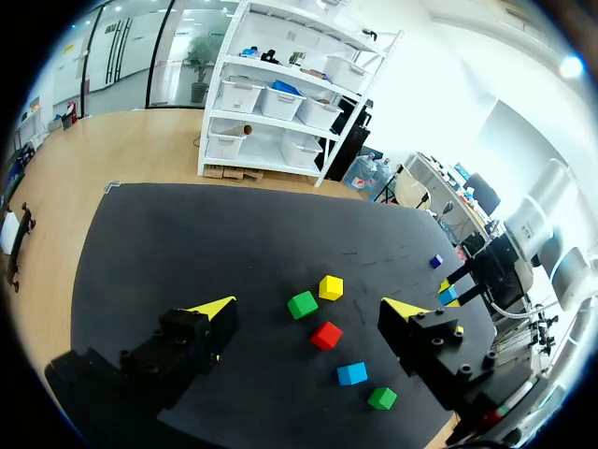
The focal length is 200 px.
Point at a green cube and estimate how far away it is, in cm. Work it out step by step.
Pixel: (302, 304)
Edge pixels: (290, 310), (314, 298)
Span in pixels = √((314 - 290)² + (310 - 298)²) = 27 px
Physical span ≈ 3.9 cm
Depth = focal length · physical span / span in pixels = 200 · 3.9 / 27 = 28.9 cm
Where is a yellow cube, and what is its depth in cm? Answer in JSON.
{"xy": [331, 285], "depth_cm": 30.7}
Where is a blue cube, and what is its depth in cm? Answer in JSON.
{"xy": [351, 374], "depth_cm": 21.5}
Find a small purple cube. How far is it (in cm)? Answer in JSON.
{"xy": [436, 261], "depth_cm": 51.5}
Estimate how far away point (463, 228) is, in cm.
238.9
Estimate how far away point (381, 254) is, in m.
0.459
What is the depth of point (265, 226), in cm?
37.1
